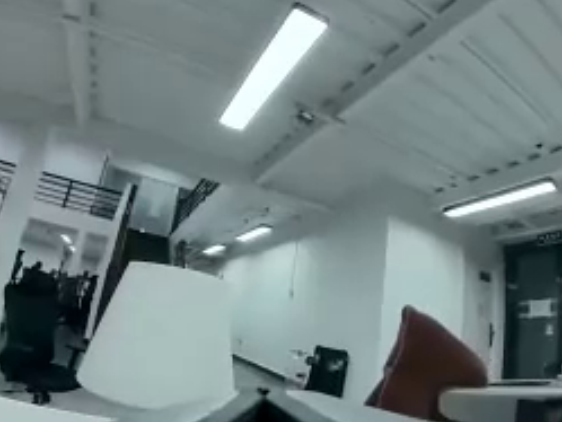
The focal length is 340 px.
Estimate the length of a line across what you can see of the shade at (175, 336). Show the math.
Actual span ≈ 18.0 cm
Endpoints: (93, 336), (229, 336)
Apparent span = 229 - 93 = 136 px
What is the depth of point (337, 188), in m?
4.221
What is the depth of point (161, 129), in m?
3.533
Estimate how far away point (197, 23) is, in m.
2.100
